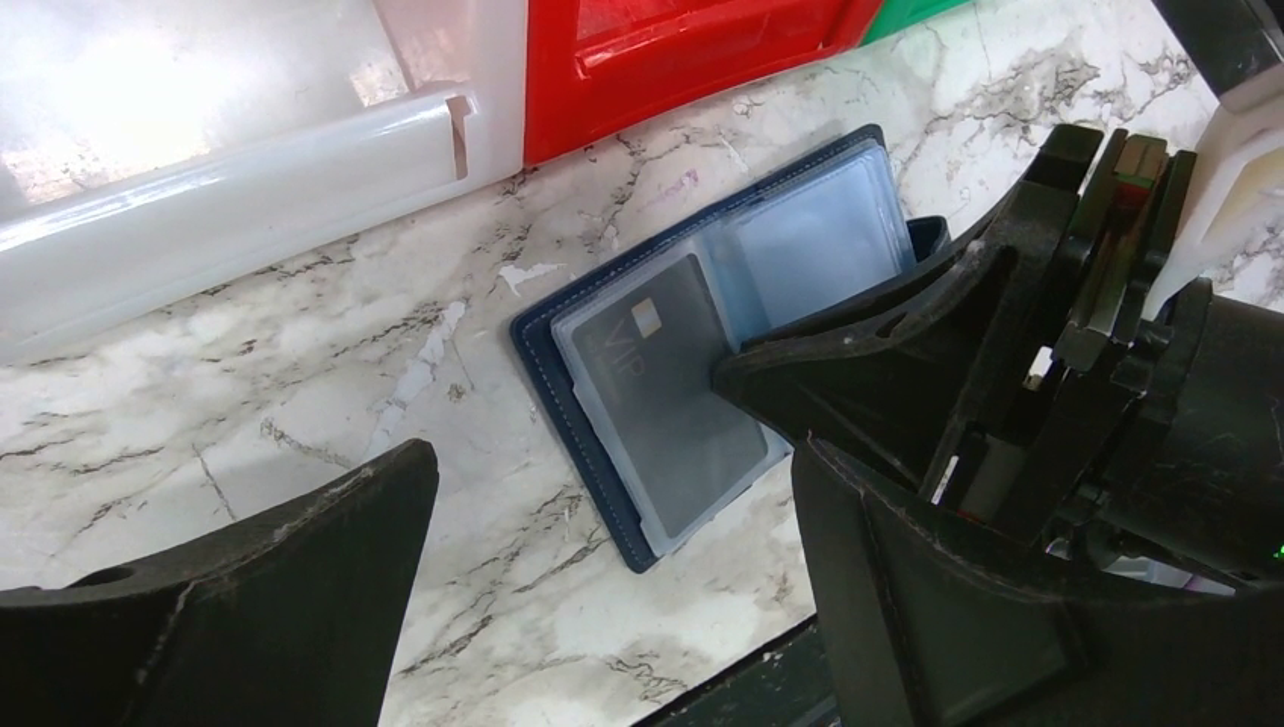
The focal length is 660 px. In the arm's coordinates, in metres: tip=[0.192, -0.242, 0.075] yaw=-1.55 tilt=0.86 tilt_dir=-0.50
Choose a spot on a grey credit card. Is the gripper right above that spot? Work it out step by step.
Grey credit card: pixel (648, 340)
Going straight down, the gripper lands at: (520, 405)
Gap right in the picture ≈ 0.041 m
Gap up in the picture ≈ 0.018 m
Picture right, in the arm's axes = (cos(yaw), sin(yaw)) = (cos(-1.55), sin(-1.55)) = (0.021, -1.000)
Picture up, in the arm's axes = (-sin(yaw), cos(yaw)) = (1.000, 0.021)
Move = gap right × picture right + gap up × picture up = 0.041 × (0.021, -1.000) + 0.018 × (1.000, 0.021) = (0.019, -0.041) m
Goal = tip + move = (0.192, -0.242) + (0.019, -0.041) = (0.211, -0.283) m
Distance to move = √(0.019² + (-0.041)²) = 0.045 m
Lined up (within 0.02 m)? 0.045 ≥ 0.02, so no
